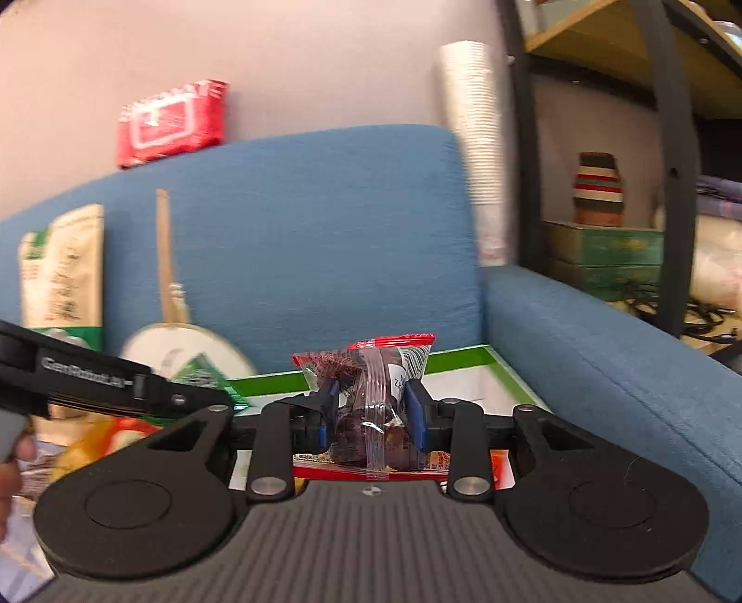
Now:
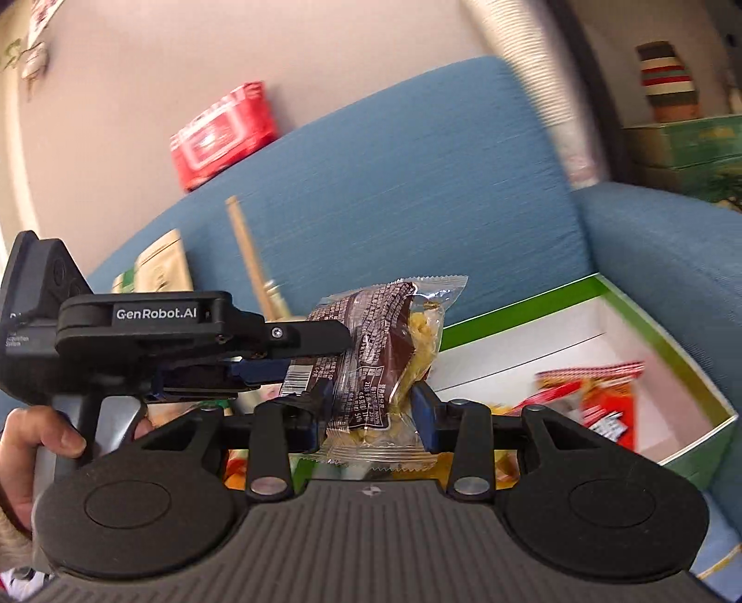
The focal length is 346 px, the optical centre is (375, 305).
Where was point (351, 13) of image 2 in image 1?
[335, 46]
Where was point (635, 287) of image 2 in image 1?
[521, 363]
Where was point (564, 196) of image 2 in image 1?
[471, 270]
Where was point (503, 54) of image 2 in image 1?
[455, 129]
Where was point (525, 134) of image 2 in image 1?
[452, 208]
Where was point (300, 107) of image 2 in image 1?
[254, 120]
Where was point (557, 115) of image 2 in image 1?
[486, 196]
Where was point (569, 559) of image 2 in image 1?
on the gripper
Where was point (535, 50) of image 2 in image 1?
[487, 133]
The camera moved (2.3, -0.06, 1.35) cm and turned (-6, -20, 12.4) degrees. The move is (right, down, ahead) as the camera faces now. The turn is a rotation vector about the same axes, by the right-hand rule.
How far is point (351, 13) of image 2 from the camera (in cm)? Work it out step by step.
Same point in image 1: (335, 46)
Lens distortion: too large to triangulate
Estimated depth ≈ 34.2 cm
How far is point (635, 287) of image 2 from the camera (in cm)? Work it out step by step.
Same point in image 1: (521, 363)
Lens distortion: too large to triangulate
Estimated depth ≈ 20.7 cm
